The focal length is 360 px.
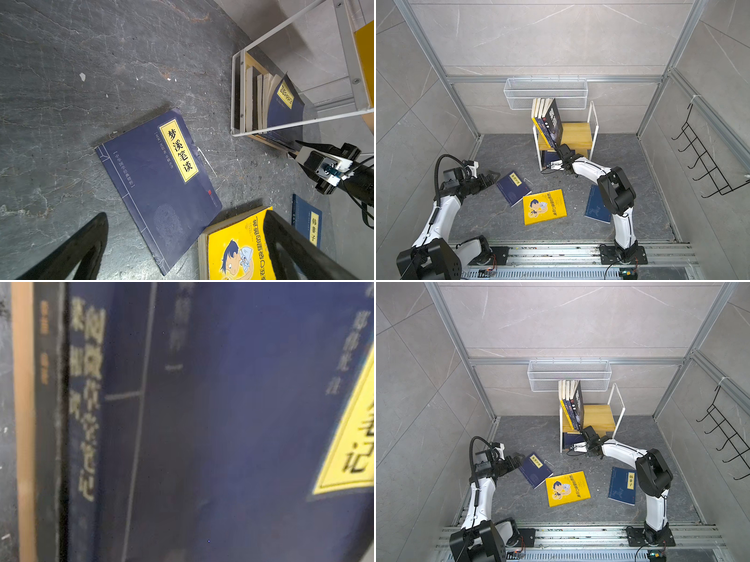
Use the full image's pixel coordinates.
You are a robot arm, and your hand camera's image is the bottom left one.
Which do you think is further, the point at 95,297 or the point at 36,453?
the point at 36,453

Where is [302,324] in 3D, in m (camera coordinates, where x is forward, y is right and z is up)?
(0.098, 0.025, 0.021)

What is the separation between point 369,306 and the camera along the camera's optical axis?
0.361 feet

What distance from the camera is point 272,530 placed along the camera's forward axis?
128 millimetres

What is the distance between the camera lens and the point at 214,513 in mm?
105

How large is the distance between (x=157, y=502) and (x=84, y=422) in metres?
0.03

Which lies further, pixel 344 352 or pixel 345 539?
pixel 345 539

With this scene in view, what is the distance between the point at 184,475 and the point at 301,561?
0.255ft

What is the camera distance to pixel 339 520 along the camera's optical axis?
15.1 centimetres

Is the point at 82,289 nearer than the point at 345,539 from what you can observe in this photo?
Yes

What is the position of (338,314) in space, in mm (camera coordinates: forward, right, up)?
(105, 35, 24)

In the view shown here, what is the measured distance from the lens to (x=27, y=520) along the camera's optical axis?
10.0cm

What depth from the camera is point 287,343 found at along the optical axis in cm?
9.8

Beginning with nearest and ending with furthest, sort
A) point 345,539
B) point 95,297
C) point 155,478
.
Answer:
point 95,297, point 155,478, point 345,539

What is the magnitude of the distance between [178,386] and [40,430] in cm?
3.6

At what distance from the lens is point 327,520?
146 millimetres

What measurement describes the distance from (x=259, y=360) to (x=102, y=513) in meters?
0.05

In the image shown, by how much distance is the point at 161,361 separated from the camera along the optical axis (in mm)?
75

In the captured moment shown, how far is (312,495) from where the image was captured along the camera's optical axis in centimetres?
13.4

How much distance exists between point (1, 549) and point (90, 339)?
107mm

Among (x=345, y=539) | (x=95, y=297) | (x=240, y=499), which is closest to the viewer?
(x=95, y=297)

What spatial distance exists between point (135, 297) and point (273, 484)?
0.240 feet

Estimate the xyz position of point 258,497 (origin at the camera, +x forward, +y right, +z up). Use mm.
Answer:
(116, 19, -21)
